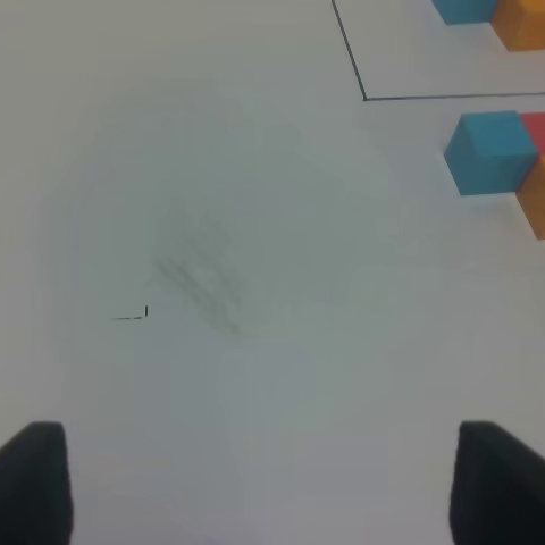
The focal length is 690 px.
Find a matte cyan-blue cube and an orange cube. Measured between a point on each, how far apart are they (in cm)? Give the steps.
Matte cyan-blue cube: at (491, 153), depth ≈ 43.5 cm
Orange cube: at (527, 25), depth ≈ 53.4 cm
Offset across the image ≈ 13.1 cm
Depth offset = 53.4 - 43.5 = 9.9 cm
Total distance = sqrt(offset across the image^2 + depth offset^2) = sqrt(13.1^2 + 9.9^2) = 16.4 cm
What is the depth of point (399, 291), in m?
0.41
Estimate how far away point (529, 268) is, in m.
0.42
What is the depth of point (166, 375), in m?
0.37
